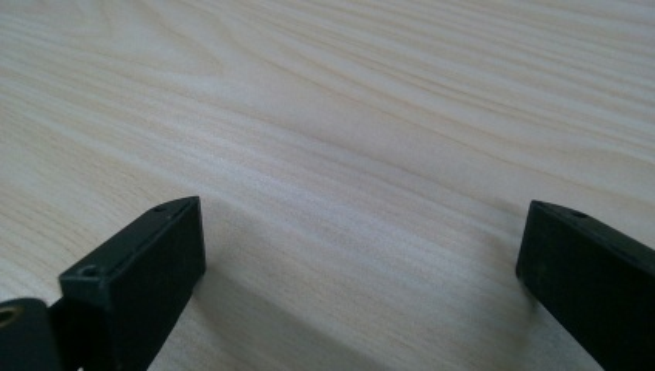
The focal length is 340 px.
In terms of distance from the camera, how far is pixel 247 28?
0.476 feet

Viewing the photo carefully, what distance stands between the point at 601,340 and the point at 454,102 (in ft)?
0.29

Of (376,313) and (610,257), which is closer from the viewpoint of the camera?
(610,257)

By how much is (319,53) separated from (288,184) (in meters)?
0.06

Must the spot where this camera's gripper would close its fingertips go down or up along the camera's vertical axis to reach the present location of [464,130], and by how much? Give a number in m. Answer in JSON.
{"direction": "up", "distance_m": 0.026}

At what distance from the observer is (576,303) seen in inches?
2.71

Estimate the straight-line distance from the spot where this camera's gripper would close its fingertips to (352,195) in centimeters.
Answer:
0.4

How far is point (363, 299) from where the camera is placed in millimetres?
95

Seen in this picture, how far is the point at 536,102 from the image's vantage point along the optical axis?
0.413ft

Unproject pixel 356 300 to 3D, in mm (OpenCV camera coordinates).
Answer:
(8, 33, 95)

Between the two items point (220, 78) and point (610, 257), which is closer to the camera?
point (610, 257)

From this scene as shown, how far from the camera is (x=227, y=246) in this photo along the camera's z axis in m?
0.10

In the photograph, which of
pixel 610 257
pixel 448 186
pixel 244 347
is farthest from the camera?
pixel 448 186

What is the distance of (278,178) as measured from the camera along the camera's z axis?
112mm

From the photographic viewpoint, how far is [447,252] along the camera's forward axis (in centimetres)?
10.1

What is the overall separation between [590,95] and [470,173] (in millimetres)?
63

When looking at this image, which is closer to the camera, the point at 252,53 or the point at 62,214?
the point at 62,214

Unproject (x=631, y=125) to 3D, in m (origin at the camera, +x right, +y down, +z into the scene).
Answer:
(0.110, -0.021, 0.120)

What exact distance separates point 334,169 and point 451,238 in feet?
0.14

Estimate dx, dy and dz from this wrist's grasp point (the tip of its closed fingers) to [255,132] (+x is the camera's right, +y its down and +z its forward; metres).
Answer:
(-0.034, -0.026, 0.008)

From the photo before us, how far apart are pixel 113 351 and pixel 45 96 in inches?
4.78

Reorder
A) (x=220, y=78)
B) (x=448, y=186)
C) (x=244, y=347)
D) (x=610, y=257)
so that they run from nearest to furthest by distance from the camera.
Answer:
(x=610, y=257), (x=244, y=347), (x=448, y=186), (x=220, y=78)

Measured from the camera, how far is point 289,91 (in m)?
0.13

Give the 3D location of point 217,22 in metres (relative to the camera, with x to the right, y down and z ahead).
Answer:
(-0.048, -0.072, 0.147)

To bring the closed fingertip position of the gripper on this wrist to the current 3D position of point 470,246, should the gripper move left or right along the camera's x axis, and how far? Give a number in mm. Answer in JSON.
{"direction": "right", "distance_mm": 35}

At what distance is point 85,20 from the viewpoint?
147 millimetres

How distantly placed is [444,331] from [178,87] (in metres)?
0.12
